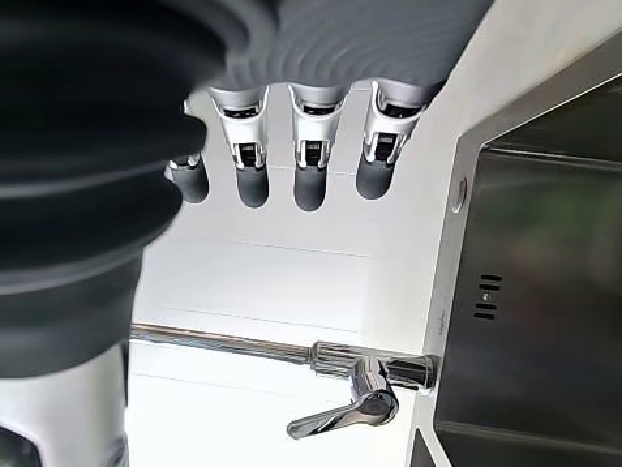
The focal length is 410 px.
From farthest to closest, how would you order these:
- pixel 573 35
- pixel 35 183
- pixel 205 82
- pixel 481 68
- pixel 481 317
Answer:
pixel 481 68 > pixel 481 317 > pixel 573 35 > pixel 205 82 > pixel 35 183

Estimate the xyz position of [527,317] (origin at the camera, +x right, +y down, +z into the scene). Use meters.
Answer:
(0.208, 0.082, 0.417)

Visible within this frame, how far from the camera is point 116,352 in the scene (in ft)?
0.193

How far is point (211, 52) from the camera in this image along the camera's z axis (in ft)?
0.200

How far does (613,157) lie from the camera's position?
0.388 meters

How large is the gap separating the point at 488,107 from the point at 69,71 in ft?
1.519

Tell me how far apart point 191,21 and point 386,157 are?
127mm

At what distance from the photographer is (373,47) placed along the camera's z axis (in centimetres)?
8.5

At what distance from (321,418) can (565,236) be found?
11.32 inches

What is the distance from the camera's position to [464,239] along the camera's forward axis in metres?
0.417

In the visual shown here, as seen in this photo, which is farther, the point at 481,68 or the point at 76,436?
the point at 481,68

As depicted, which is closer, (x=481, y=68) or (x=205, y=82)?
(x=205, y=82)

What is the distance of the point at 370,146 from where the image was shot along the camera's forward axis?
0.557 feet

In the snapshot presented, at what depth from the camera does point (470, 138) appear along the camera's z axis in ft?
1.451

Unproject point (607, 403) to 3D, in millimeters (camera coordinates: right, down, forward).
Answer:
(287, 166, 419)

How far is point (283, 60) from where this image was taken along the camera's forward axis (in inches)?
3.36

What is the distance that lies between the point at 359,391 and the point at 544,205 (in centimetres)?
25.1

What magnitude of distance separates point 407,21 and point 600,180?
0.409 meters

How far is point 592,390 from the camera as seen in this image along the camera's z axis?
0.418 m

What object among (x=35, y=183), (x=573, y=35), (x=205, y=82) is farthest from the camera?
(x=573, y=35)

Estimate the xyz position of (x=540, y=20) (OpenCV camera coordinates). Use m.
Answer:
(0.181, -0.169, 0.354)

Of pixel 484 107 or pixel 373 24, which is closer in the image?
pixel 373 24

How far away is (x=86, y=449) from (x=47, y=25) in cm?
5.7
